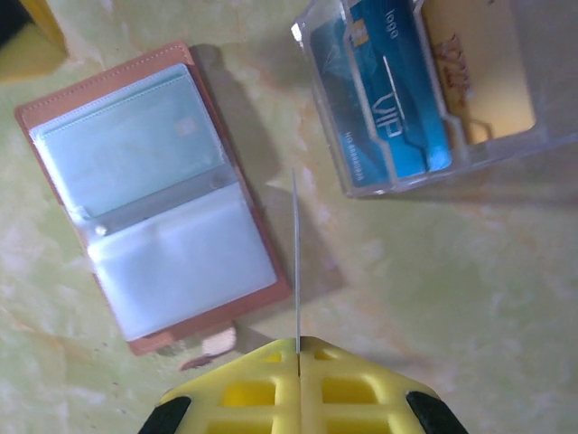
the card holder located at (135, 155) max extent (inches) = 6
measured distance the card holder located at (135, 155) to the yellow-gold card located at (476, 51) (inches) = 7
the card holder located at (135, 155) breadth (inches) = 4
